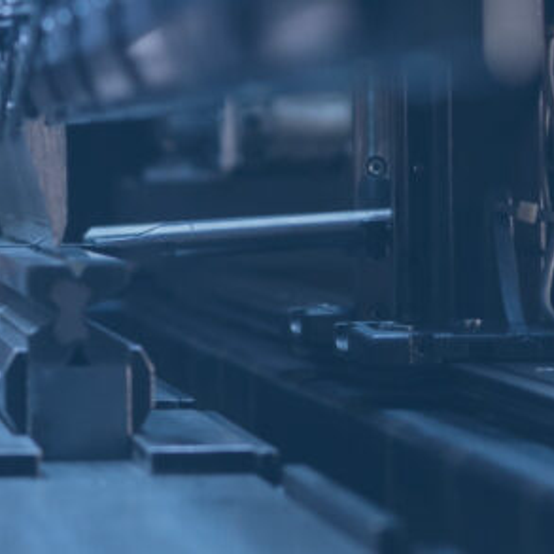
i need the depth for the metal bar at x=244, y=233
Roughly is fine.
1.5 meters
